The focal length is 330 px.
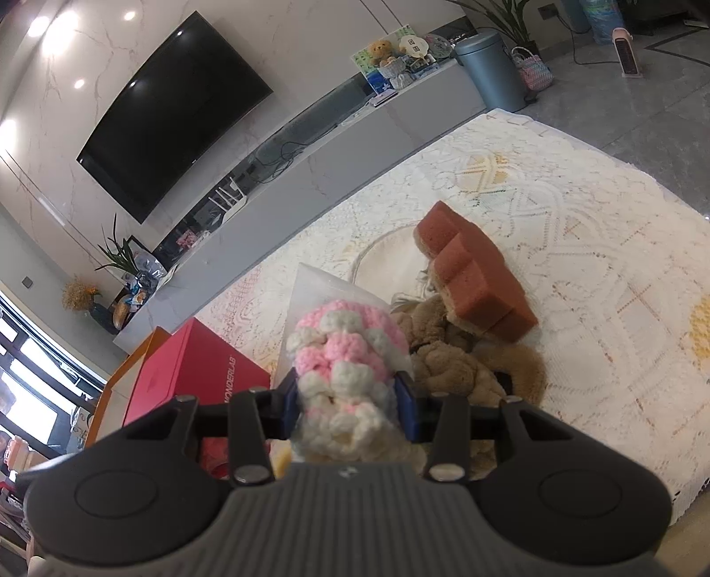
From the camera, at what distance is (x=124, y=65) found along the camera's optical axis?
1.225 metres

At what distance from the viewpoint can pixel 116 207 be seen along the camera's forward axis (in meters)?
1.769

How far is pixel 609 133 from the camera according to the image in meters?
0.785

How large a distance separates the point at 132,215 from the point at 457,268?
7.204 feet

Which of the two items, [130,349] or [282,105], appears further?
[130,349]

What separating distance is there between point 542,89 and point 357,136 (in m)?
0.996

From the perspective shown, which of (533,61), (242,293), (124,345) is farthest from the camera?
(124,345)

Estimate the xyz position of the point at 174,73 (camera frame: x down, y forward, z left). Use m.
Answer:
(-1.187, 1.275, 0.931)

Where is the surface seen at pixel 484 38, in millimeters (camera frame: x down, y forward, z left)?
(-1137, 1032, -587)

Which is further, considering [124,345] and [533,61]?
[124,345]

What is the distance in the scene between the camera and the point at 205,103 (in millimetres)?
1422

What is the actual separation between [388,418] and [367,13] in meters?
1.941

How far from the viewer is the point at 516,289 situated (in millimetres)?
216

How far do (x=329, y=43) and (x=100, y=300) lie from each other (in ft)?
8.276

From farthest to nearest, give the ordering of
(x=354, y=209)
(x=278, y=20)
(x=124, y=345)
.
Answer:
1. (x=124, y=345)
2. (x=278, y=20)
3. (x=354, y=209)

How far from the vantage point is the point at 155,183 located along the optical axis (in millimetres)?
1656

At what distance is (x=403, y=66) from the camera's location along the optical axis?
138.9 centimetres

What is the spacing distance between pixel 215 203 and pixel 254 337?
1698 millimetres

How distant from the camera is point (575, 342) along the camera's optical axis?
185 mm

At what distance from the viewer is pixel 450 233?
22.5cm

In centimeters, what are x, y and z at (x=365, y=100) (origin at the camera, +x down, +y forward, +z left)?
(-110.0, 162.3, -8.8)

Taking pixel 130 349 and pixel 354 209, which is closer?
pixel 354 209

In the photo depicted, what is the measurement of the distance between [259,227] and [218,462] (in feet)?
5.364
